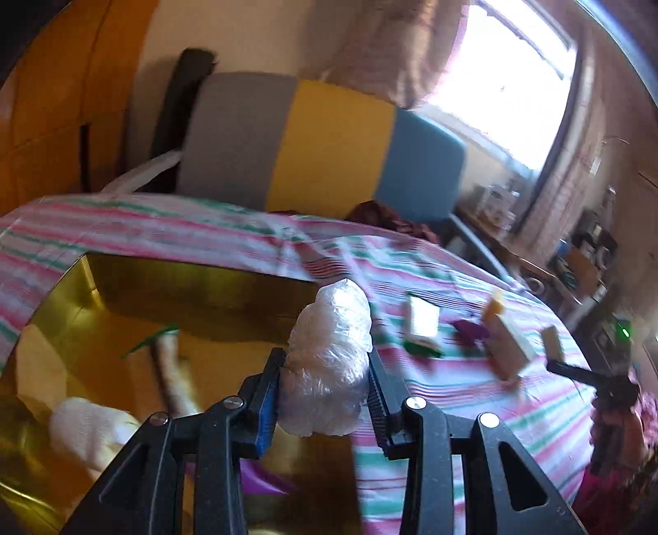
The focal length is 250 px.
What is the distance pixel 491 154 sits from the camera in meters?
1.096

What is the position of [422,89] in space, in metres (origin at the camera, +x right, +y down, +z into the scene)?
(0.400, -0.799, 0.730)

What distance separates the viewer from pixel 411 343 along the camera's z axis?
10.99 inches

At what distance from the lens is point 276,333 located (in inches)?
9.63

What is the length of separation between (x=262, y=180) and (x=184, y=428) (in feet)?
2.939

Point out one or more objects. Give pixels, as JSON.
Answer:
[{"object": "open gold box", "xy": [95, 296]}]

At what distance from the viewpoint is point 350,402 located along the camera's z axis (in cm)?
9.0

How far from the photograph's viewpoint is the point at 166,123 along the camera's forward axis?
0.711m

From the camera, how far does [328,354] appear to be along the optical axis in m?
0.094

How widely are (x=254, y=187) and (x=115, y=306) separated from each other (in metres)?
0.743

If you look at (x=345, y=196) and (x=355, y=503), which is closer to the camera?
(x=355, y=503)

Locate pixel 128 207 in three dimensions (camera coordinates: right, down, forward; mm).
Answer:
(-354, -145, 342)

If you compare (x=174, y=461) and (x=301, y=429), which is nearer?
(x=174, y=461)

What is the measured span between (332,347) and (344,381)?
0.046 ft

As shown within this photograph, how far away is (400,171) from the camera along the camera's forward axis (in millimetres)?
859

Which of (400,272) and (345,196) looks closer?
(400,272)

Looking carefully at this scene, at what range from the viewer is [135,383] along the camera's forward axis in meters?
0.141

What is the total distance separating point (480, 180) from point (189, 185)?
1495 millimetres
